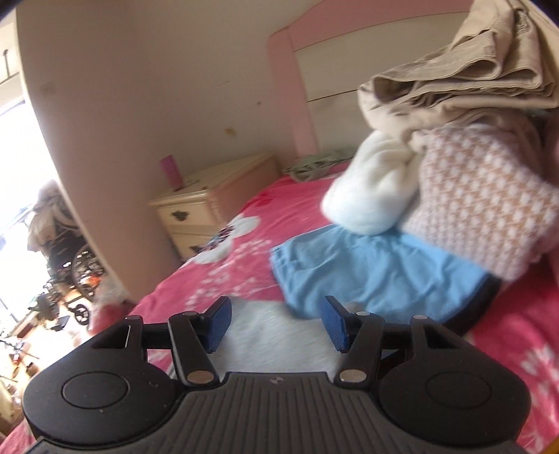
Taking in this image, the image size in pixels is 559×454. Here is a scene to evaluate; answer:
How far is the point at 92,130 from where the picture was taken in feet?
3.37

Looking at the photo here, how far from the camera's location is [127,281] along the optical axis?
1274mm

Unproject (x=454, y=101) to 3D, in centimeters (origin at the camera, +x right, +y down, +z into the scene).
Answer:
(17.1, -13.4, 18.3)

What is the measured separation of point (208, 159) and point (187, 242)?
0.50 metres

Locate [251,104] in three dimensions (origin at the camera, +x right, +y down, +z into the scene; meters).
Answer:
(-0.117, -0.601, 1.043)

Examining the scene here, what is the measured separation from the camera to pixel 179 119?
1303 millimetres

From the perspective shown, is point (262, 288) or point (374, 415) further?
point (262, 288)

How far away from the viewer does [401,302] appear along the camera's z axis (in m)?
0.27

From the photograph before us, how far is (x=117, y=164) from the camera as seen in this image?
116.3cm

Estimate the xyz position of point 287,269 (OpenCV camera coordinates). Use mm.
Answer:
(14, 43, 395)

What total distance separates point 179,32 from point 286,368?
1453mm

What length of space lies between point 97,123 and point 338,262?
139.9 cm

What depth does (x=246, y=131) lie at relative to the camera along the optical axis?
1.15m

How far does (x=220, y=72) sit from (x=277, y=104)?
336 millimetres

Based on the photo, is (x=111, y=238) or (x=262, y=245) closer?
(x=262, y=245)

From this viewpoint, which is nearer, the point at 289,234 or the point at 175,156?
the point at 289,234

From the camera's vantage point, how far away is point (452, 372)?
0.05 meters

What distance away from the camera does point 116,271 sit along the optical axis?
4.014 feet

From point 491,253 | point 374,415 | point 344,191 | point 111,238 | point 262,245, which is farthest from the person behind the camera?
point 111,238

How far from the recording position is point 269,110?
1.02m

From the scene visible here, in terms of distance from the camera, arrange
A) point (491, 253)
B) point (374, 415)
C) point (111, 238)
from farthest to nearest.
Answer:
point (111, 238) > point (491, 253) > point (374, 415)

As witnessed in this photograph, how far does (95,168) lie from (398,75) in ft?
4.54

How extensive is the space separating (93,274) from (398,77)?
198.8cm
